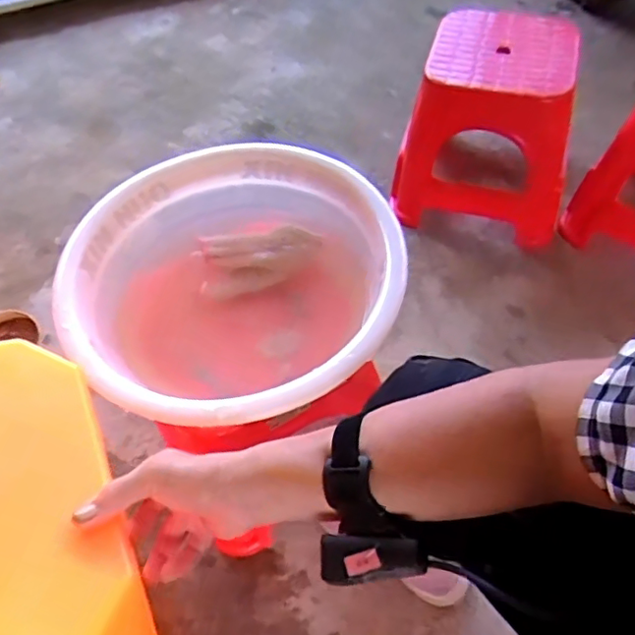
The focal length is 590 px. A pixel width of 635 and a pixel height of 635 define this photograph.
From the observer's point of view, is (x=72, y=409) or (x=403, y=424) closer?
(x=403, y=424)

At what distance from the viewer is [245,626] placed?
2.766 ft

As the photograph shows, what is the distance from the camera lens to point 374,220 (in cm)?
69.5

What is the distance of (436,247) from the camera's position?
1.246 m

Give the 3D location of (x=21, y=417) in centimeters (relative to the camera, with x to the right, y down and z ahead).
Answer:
(-24.3, 8.2, 48.7)

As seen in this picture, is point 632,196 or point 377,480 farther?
point 632,196

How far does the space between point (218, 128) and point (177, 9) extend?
1.591 feet

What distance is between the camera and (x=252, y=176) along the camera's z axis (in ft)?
2.565

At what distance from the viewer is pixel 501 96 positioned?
1.065 meters

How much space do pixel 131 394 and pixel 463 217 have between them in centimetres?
88.4

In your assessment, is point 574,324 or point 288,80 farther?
point 288,80

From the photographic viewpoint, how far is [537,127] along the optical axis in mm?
1092

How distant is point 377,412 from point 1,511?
290 millimetres

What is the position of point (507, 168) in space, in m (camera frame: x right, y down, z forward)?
(0.442, -0.346, 1.381)

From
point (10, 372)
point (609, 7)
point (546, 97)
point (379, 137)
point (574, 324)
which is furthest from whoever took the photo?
point (609, 7)

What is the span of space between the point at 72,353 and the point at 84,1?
1904 millimetres

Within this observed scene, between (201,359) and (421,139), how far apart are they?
0.693m

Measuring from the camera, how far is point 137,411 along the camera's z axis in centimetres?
56.7

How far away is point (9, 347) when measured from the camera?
1.681ft

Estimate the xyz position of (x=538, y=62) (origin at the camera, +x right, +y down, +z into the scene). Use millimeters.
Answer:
(397, -459, 1069)

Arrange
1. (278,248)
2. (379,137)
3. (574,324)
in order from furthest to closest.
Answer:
(379,137)
(574,324)
(278,248)

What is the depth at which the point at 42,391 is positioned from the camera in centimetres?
50.4

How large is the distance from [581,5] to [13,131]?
1708 mm
